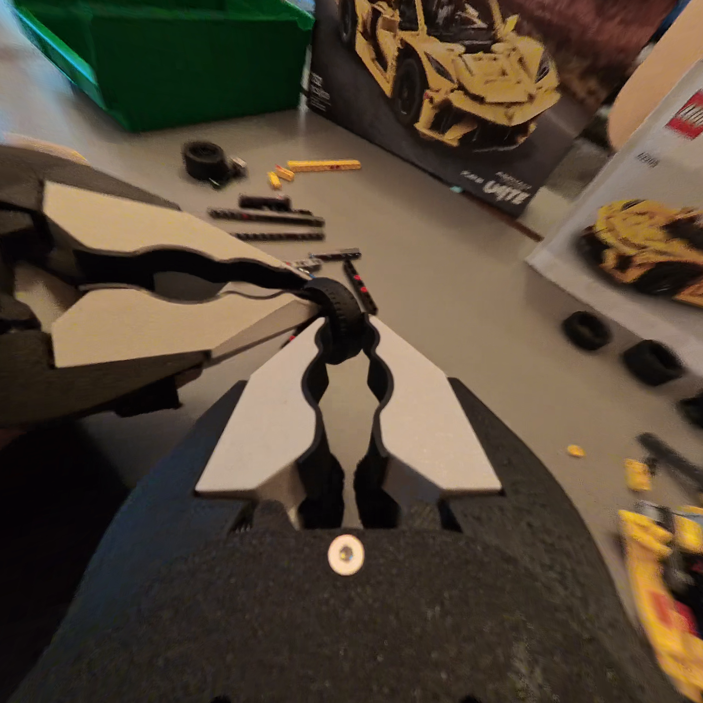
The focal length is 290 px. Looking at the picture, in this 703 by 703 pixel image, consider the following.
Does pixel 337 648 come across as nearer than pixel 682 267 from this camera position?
Yes

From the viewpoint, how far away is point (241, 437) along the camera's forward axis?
0.247 feet

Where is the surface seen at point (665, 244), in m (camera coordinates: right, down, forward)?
(0.302, -0.103, 0.284)

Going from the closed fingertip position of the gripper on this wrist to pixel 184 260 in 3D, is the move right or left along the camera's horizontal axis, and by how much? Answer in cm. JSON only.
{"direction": "left", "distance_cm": 6.7}

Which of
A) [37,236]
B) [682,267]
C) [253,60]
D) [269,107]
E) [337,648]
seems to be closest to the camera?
[337,648]

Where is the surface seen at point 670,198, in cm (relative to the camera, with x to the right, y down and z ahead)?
(28.9, -13.8, 26.7)

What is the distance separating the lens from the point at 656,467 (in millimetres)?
242

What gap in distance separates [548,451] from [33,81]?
27.89 inches

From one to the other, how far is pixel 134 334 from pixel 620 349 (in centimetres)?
41.9

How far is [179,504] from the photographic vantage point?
0.061 metres

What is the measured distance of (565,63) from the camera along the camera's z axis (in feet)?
1.020

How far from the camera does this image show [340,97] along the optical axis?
1.464ft

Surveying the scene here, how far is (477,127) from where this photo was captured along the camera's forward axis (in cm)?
38.2

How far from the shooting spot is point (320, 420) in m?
0.080

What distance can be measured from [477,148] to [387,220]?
169 mm

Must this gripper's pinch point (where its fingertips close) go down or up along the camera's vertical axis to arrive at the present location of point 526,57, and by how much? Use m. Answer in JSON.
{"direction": "up", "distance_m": 0.306}

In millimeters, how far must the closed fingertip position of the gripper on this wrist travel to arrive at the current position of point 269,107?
475

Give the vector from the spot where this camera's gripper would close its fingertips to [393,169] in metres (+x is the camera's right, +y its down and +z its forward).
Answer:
(0.063, -0.253, 0.282)

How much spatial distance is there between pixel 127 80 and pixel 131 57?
0.072 ft

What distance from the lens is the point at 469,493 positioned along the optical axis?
63 mm

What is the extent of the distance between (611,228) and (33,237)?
431 millimetres

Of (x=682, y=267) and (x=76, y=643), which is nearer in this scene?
(x=76, y=643)

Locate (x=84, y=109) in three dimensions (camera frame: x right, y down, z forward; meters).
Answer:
(-0.327, -0.297, 0.362)

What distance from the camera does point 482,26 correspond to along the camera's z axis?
1.066 ft

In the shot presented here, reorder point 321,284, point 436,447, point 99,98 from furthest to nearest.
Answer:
point 99,98
point 321,284
point 436,447

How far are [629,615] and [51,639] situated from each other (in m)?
0.305
